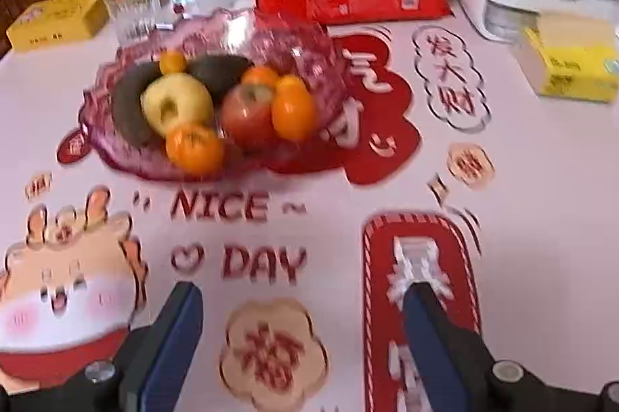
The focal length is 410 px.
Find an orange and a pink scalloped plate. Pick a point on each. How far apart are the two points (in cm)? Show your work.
Orange: at (294, 108), depth: about 33.5 cm
Pink scalloped plate: at (294, 47), depth: about 45.3 cm
Offset in the image plane: about 9.3 cm
Depth offset = 45.3 - 33.5 = 11.8 cm
Total distance = sqrt(offset in the image plane^2 + depth offset^2) = sqrt(9.3^2 + 11.8^2) = 15.0 cm
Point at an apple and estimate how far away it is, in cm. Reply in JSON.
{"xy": [174, 99], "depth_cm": 38.0}
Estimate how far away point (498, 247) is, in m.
0.34
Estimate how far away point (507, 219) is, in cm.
35.4
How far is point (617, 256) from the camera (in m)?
0.32
